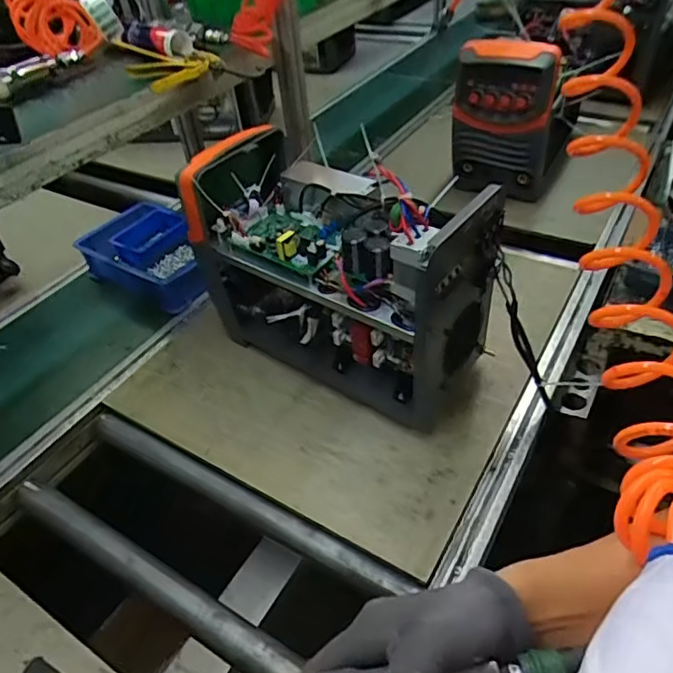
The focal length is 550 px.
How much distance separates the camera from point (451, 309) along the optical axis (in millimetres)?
798

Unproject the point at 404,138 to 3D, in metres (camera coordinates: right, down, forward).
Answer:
(0.201, -0.586, 1.625)

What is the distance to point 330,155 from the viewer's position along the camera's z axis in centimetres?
154.0

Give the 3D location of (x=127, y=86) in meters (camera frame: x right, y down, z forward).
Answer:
(-0.309, -0.369, 0.811)

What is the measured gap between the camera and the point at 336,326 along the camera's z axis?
2.682 feet

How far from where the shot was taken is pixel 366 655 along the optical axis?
0.34 metres

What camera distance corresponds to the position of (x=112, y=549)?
2.463 ft

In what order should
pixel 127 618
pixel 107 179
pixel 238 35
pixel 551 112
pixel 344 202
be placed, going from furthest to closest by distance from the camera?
1. pixel 107 179
2. pixel 551 112
3. pixel 127 618
4. pixel 238 35
5. pixel 344 202

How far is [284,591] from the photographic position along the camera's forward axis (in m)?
0.89

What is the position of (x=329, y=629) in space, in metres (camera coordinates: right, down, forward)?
(-0.011, 0.462, 0.870)

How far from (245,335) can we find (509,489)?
497 millimetres

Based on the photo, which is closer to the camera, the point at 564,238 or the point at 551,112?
the point at 564,238

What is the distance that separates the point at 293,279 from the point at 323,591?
50.2 centimetres

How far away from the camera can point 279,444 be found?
0.84 meters

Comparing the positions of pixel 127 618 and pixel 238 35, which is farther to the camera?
pixel 127 618

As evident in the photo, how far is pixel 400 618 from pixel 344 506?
424 mm

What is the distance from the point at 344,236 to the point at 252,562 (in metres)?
0.56

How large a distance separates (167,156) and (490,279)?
1.08 metres

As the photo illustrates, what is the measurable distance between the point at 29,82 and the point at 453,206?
0.88 metres

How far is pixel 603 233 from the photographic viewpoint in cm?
121.0

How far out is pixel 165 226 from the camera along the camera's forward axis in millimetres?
1209

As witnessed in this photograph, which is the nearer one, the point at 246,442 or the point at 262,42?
the point at 246,442

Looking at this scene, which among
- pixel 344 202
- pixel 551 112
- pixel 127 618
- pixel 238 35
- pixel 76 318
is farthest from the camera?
pixel 551 112
